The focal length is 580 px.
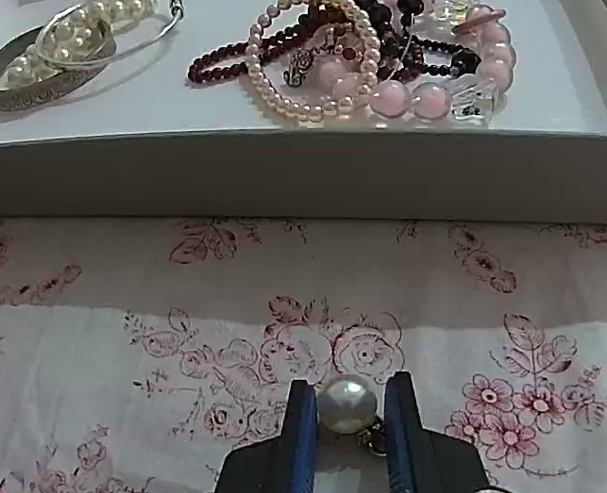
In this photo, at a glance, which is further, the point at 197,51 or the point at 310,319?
the point at 197,51

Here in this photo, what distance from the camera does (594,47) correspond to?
0.201 m

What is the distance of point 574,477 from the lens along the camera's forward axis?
109 mm

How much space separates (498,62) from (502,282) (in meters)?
0.085

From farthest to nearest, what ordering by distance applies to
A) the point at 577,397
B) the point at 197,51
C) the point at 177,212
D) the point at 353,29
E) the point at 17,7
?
the point at 17,7 > the point at 197,51 > the point at 353,29 > the point at 177,212 > the point at 577,397

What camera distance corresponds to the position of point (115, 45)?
246mm

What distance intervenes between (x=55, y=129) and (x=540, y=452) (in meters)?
0.204

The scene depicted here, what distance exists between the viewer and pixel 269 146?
0.142 meters

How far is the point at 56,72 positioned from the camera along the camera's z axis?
0.235 metres

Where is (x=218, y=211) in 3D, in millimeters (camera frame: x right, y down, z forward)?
(-25, -10, 167)

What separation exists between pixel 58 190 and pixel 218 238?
54mm

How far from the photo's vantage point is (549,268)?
0.145 m

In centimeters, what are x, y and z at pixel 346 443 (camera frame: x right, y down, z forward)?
(0.9, 4.3, 12.3)

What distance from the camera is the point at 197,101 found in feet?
0.693

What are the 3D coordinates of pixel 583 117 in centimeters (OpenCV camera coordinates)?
(9.5, -4.5, 17.9)

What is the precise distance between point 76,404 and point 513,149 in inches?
4.95

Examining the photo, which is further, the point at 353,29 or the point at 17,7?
the point at 17,7

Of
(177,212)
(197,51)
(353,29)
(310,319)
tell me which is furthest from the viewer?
(197,51)

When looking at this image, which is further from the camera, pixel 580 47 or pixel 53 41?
pixel 53 41

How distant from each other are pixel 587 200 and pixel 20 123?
21.6 cm

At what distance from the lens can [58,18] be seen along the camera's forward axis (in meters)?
0.250

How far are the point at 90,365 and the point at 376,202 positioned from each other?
0.288 feet

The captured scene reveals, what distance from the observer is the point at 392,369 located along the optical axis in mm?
133
